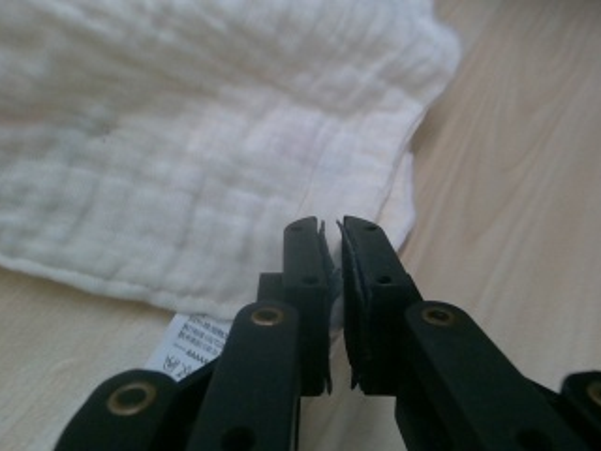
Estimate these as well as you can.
I'd like to know the distance between the cloth at column 147, row 160 and the printed care label at column 188, row 342. Roughly is fine.
Answer:
approximately 6 cm
How far back from the lens is the printed care label at column 188, row 342? Roughly is fine.
Answer:
approximately 9 cm
If you stretched a string from point column 545, row 205 straight to point column 44, row 373, how long would it be? Roughly is fine.
Answer:
approximately 18 cm
what is distance of point column 0, row 89 to the camera
Roughly is fine.
Answer:
approximately 12 cm
Which is farther out, the cloth at column 147, row 160 or point column 545, row 205?
Answer:
point column 545, row 205
Estimate the camera's range to point column 15, row 226. Roughly is fine.
Answer:
approximately 10 cm
does point column 260, row 198 sit closer to the lens than point column 83, row 382 does
Reply YES or NO.
Answer:
NO
depth from camera for point column 431, row 162
Roughly is fine.
Answer:
approximately 16 cm
